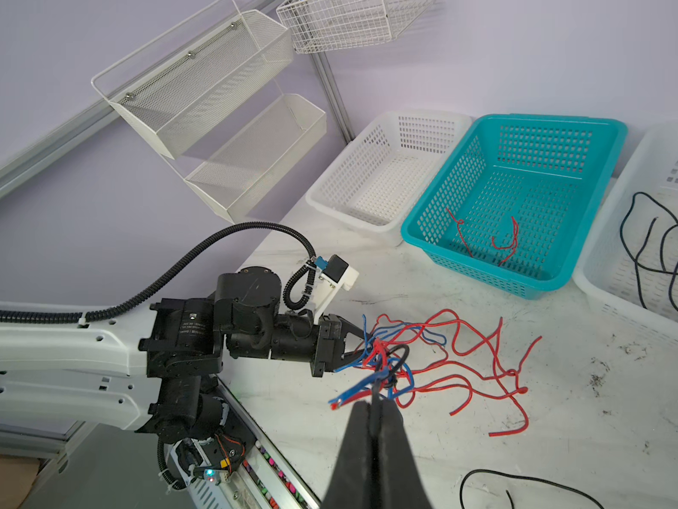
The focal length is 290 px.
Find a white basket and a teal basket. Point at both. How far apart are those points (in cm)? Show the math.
White basket: at (369, 188), depth ~ 76.9 cm
Teal basket: at (529, 168), depth ~ 62.3 cm
Offset in the image plane ~ 34.6 cm
Depth offset = 76.9 - 62.3 = 14.6 cm
Total distance = sqrt(offset in the image plane**2 + depth offset**2) = sqrt(34.6**2 + 14.6**2) = 37.6 cm
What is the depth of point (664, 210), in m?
0.481
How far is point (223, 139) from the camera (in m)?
0.677
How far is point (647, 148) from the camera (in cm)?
45.4
